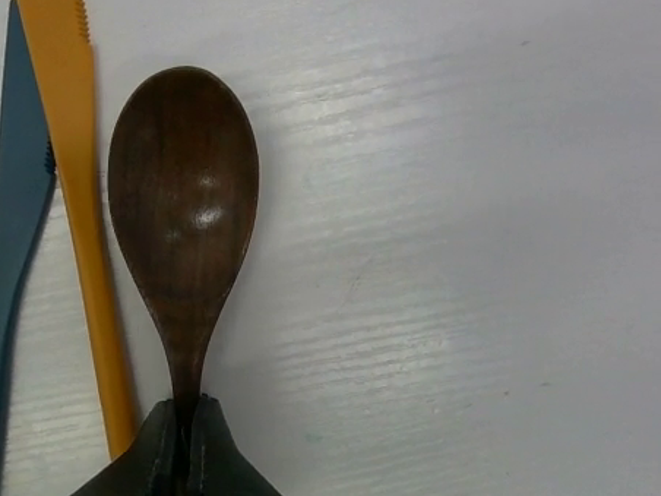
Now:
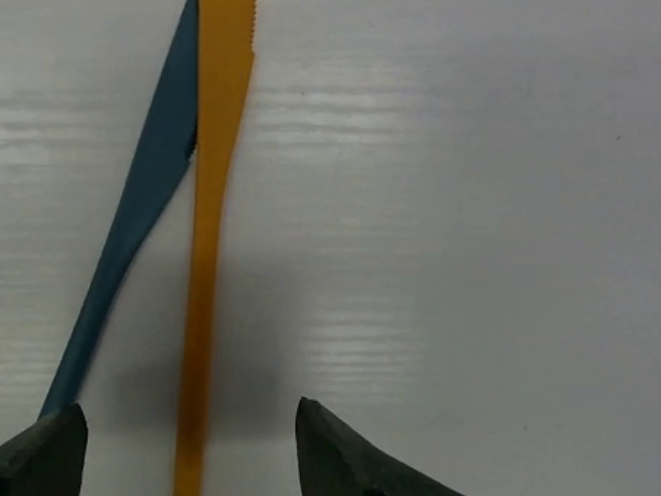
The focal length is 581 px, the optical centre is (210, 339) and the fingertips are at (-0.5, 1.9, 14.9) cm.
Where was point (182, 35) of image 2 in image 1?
[12, 48]
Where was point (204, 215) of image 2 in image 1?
[78, 222]
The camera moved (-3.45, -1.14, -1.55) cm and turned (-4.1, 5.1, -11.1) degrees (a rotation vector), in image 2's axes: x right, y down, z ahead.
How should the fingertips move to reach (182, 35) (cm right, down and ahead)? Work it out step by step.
Same point in image 1: (12, 48)
Lens distortion: small
Without the rotation = (12, 48) rotated by (4.1, -5.1, 11.1) degrees = (12, -57)
Shift in x = 12 - 182 = -170 px
Pixels from centre = 12 - 210 = -198 px
Depth = (focal length × move right - pixels from centre × move ahead) / shift = (581 × (-3.45) - (-198) × (-1.55)) / (-170) = (-2004.45 - 306.9) / (-170) = -2311.35 / (-170) = 13.6 cm
Right of the camera = (x - centre x) × depth / focal length = (182 - 210) × 13.6 / 581 = -0.7 cm
Down from the camera = (y - centre y) × depth / focal length = (35 - 339) × 13.6 / 581 = -7.1 cm
From the fingertips = (right, down, depth) - fingertips = (-0.7, -7.1, 13.6) - (-0.5, 1.9, 14.9) = (-0.2, -9.0, -1.3) cm
Between the fingers? no
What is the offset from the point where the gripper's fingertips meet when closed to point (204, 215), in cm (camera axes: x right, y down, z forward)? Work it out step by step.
Same point in image 1: (78, 222)
Lens distortion: small
Without the rotation = (78, 222) rotated by (4.1, -5.1, 11.1) degrees = (50, 145)
Shift in x = 50 - 204 = -154 px
Pixels from centre = 50 - 210 = -160 px
Depth = (focal length × move right - pixels from centre × move ahead) / shift = (581 × (-3.45) - (-160) × (-1.55)) / (-154) = (-2004.45 - 248) / (-154) = -2252.45 / (-154) = 14.6 cm
Right of the camera = (x - centre x) × depth / focal length = (204 - 210) × 14.6 / 581 = -0.2 cm
Down from the camera = (y - centre y) × depth / focal length = (215 - 339) × 14.6 / 581 = -3.1 cm
From the fingertips = (right, down, depth) - fingertips = (-0.2, -3.1, 14.6) - (-0.5, 1.9, 14.9) = (0.3, -5.0, -0.3) cm
Between the fingers? no
